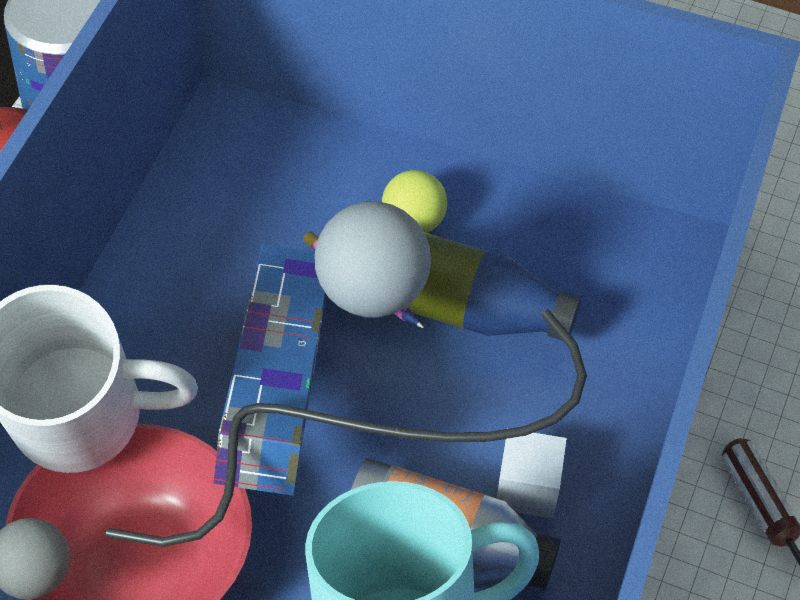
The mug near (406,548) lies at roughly 87 cm from the camera.
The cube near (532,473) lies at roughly 97 cm from the camera.
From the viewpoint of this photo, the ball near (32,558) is 88 cm away.
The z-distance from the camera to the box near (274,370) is 94 cm.
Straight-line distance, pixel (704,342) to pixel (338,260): 21 cm.
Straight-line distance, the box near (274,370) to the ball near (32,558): 17 cm.
